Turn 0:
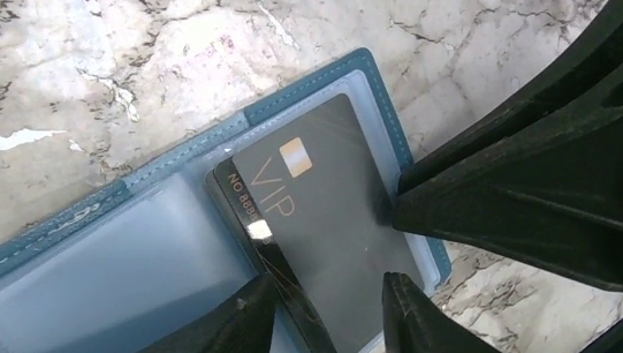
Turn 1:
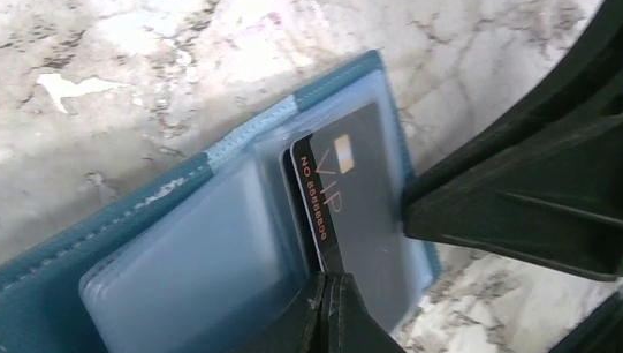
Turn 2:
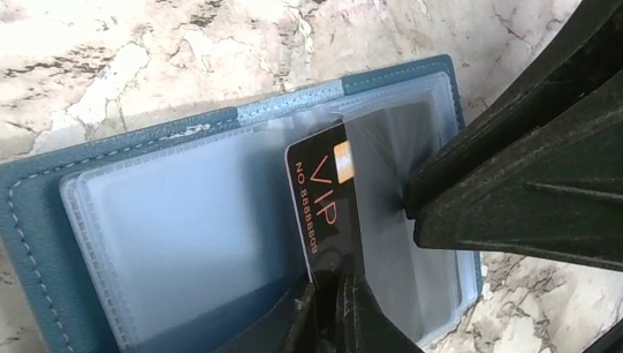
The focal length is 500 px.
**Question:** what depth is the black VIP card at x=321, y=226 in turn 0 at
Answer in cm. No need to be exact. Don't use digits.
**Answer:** seventeen centimetres

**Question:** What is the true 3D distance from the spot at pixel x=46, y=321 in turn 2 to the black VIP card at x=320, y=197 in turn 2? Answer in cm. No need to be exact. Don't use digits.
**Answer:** seven centimetres

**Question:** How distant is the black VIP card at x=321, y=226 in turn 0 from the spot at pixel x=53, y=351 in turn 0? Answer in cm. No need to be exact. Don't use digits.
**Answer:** nine centimetres

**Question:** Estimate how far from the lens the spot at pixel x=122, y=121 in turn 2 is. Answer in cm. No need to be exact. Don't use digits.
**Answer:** twelve centimetres

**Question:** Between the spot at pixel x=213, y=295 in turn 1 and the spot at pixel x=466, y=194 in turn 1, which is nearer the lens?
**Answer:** the spot at pixel x=213, y=295 in turn 1

